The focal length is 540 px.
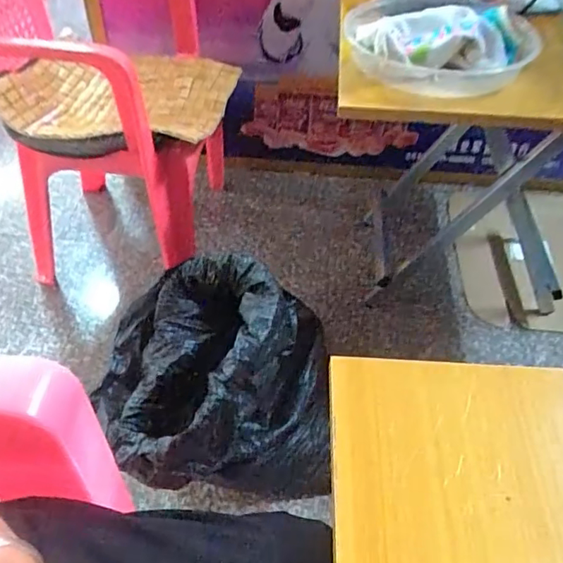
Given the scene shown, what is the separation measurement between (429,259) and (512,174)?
32.5 centimetres

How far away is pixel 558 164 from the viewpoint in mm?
1388

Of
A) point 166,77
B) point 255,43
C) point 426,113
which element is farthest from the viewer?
point 255,43

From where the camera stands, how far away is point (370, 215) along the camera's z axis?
4.317 feet

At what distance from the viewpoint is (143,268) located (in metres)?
1.194

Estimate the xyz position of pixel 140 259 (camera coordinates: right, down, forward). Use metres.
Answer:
(-0.318, -0.048, 1.213)

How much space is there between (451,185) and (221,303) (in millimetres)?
894

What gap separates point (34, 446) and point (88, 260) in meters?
0.936

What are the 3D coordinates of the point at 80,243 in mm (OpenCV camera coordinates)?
(-466, -88, 1246)

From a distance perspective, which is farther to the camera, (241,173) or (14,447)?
(241,173)

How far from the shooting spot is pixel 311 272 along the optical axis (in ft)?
3.914

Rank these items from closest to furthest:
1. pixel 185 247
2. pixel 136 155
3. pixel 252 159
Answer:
pixel 136 155, pixel 185 247, pixel 252 159

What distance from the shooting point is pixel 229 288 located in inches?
30.31

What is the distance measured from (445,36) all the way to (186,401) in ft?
1.804

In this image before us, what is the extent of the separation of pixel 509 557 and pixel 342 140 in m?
1.221

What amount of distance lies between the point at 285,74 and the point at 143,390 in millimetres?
917

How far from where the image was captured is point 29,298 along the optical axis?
1093 mm

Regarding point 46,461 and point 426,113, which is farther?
point 426,113

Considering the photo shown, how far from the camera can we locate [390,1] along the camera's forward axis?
2.648 ft

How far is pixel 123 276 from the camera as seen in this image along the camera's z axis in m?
1.179

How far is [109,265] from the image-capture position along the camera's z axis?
1214 mm

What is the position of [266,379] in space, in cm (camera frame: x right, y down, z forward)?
(-2.1, 13.3, 72.6)

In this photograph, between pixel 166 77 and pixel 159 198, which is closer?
pixel 159 198
